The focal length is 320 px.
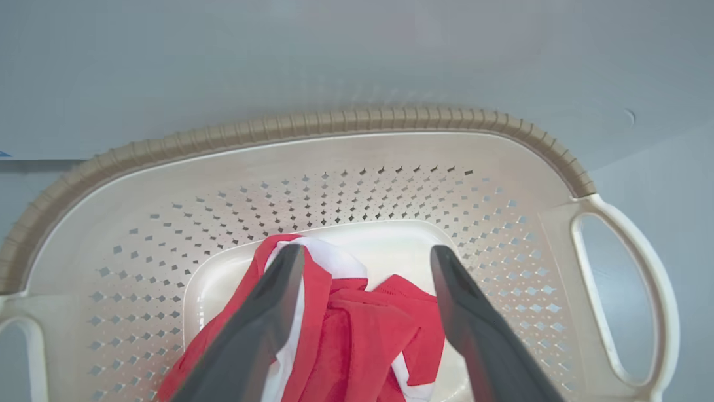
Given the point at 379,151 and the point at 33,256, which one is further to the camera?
the point at 379,151

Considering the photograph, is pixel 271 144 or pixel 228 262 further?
pixel 228 262

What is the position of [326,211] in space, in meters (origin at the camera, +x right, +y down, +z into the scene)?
(-0.023, 0.008, 0.242)

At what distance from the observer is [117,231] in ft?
0.54

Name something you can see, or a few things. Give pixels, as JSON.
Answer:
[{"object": "basket", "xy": [296, 124]}, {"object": "clothes", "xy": [346, 325]}]

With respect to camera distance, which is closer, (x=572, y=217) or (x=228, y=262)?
(x=572, y=217)

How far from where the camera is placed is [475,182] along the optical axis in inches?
8.11

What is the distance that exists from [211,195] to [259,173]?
3.3 centimetres

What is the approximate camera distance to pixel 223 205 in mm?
199

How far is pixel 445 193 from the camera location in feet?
0.75

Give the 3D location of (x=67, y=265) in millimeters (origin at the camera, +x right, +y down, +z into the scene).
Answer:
(-128, 29, 142)

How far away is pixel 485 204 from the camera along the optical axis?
0.21 m

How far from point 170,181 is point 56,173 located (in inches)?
3.33

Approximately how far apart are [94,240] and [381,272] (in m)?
0.19

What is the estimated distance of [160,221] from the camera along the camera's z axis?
18.4 cm

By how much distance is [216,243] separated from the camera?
23.7 centimetres

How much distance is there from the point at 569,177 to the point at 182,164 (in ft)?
0.63

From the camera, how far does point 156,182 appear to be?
15.9cm
